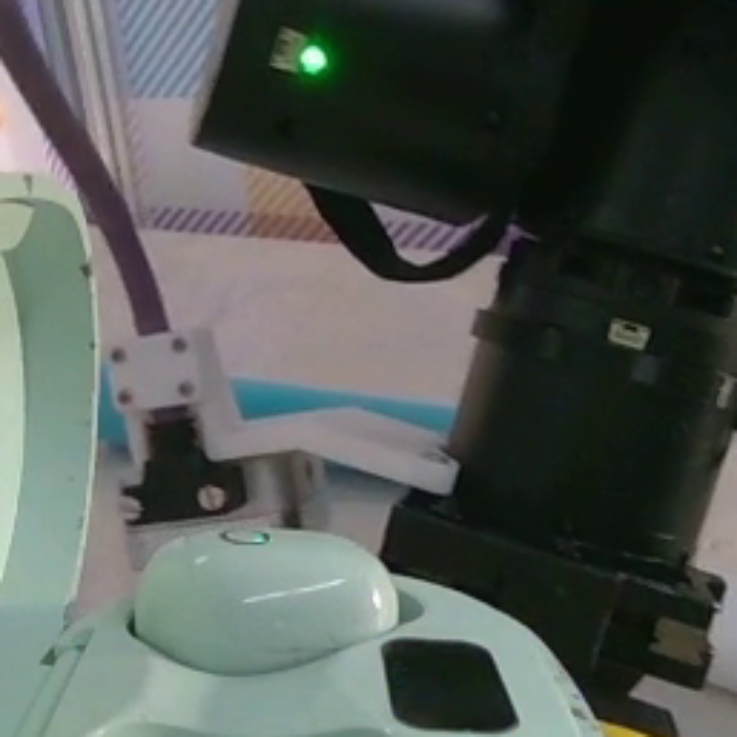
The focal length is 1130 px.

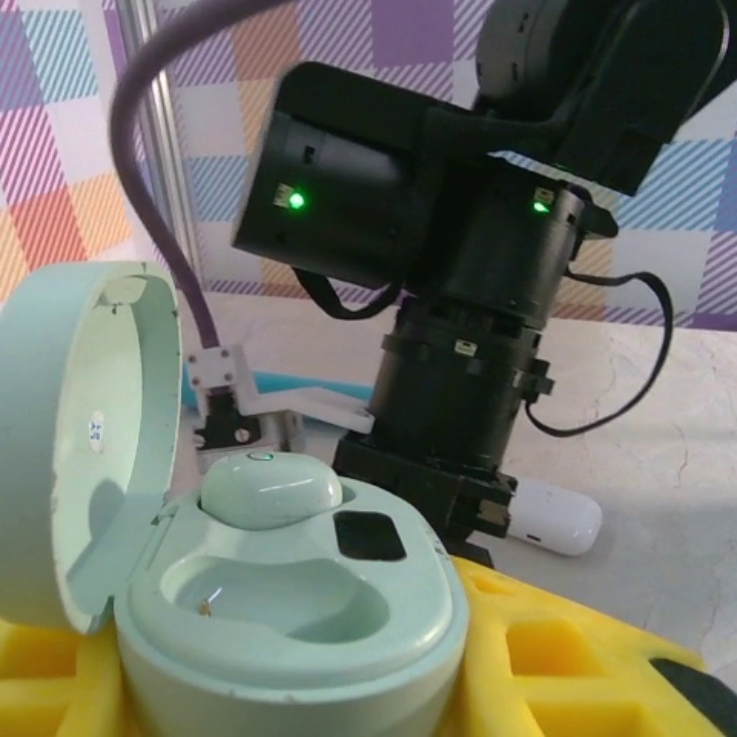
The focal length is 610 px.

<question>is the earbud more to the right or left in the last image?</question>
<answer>left</answer>
